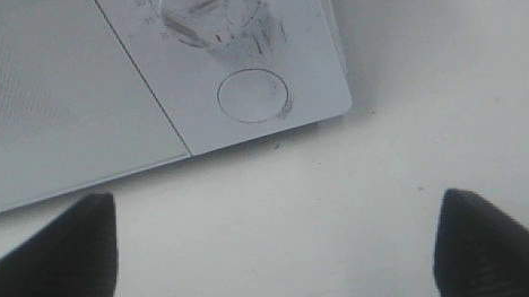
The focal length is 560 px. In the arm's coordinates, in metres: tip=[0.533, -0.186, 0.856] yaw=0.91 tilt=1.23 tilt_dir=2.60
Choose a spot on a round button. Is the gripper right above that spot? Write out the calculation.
Round button: at (254, 94)
Where the gripper would land: below the picture
Error right in the picture ≈ -0.035 m
Error up in the picture ≈ 0.140 m
Picture right, in the arm's axes = (cos(yaw), sin(yaw)) = (cos(0.91), sin(0.91)) = (0.614, 0.790)
Picture up, in the arm's axes = (-sin(yaw), cos(yaw)) = (-0.790, 0.614)
Move = error right × picture right + error up × picture up = -0.035 × (0.614, 0.790) + 0.140 × (-0.790, 0.614) = (-0.132, 0.058) m
Goal = tip + move = (0.533, -0.186) + (-0.132, 0.058) = (0.401, -0.128) m
Length of the move = √((-0.132)² + 0.058²) = 0.144 m
Lined up (within 0.02 m)? 0.144 ≥ 0.02, so no
